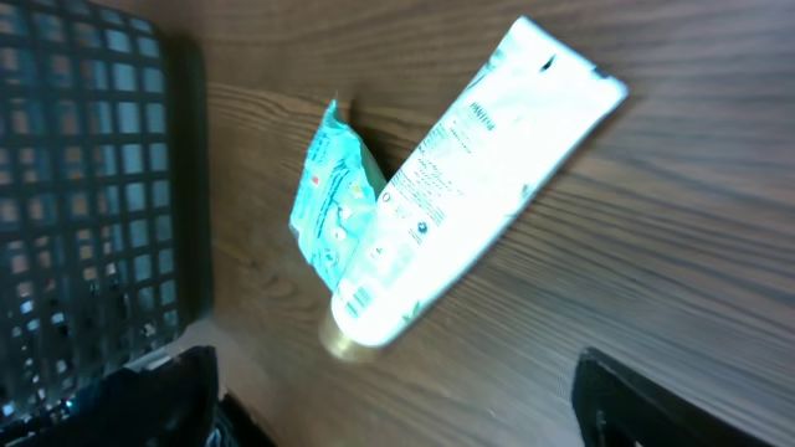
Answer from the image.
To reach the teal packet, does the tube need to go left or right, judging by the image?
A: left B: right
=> A
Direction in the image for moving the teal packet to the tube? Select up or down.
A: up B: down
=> A
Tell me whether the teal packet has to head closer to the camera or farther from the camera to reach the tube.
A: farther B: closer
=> B
